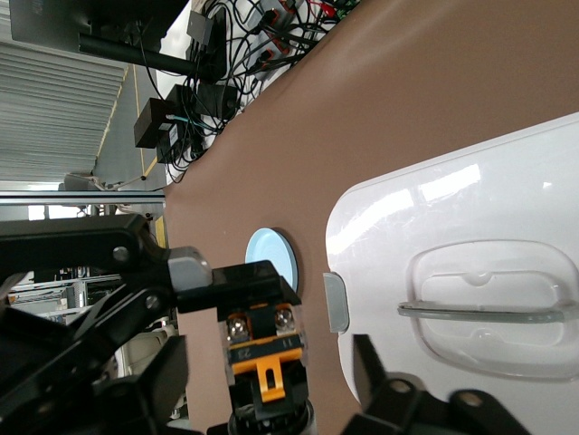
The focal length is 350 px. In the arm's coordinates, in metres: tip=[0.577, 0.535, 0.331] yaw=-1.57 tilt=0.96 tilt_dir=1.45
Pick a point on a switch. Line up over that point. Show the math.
Switch: at (264, 349)
Going straight down, the gripper lands at: (464, 292)
Gap right in the picture ≈ 0.021 m, after correcting for the viewing angle (in raw pixels, the point is left of the landing spot)
Gap up in the picture ≈ 0.008 m, after correcting for the viewing angle (in raw pixels, the point is below the landing spot)
Picture right, in the arm's axes = (cos(yaw), sin(yaw)) = (cos(-1.57), sin(-1.57)) = (0.001, -1.000)
Picture up, in the arm's axes = (-sin(yaw), cos(yaw)) = (1.000, 0.001)
Move = gap right × picture right + gap up × picture up = 0.021 × (0.001, -1.000) + 0.008 × (1.000, 0.001) = (0.008, -0.021) m
Goal = tip + move = (0.577, 0.535) + (0.008, -0.021) = (0.585, 0.514) m
Length of the move = √(0.008² + (-0.021)²) = 0.022 m
Lined up before the move (within 0.02 m)? 0.022 ≥ 0.02, so no
